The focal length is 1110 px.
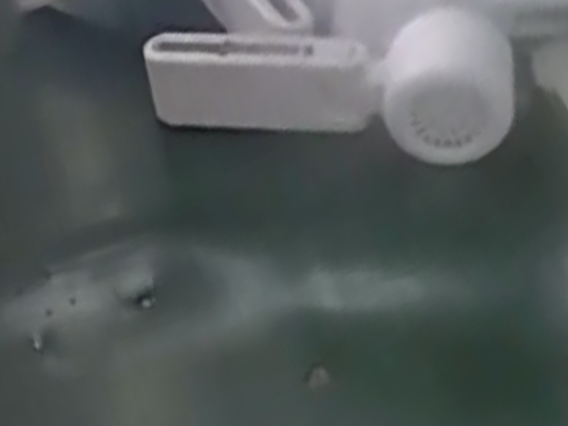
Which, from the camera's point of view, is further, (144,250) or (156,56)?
(156,56)

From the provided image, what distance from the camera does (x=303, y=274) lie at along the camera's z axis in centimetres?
48.5

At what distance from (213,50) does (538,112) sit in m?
0.15

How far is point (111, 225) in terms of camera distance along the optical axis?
47.8 cm

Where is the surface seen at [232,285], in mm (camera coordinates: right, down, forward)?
(-22, 31, 472)

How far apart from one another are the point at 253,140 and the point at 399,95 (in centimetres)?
7.5

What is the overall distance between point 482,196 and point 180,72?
0.15 meters

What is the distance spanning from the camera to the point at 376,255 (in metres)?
0.49

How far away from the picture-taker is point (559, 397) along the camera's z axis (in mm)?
426

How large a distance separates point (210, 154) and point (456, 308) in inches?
5.76

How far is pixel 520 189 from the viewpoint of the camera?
19.78 inches

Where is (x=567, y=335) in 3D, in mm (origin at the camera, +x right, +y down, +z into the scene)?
(110, 47, 425)

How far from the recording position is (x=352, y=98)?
20.34 inches

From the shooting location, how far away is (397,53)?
505 mm

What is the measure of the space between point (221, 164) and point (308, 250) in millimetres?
68

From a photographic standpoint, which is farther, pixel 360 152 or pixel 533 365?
pixel 360 152

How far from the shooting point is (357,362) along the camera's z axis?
0.45m

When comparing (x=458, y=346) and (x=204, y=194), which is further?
(x=204, y=194)

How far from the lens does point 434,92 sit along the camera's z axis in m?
0.49

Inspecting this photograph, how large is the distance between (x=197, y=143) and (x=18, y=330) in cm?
13.1

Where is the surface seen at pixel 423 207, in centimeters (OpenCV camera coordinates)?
(6.3, -0.3, 50.2)
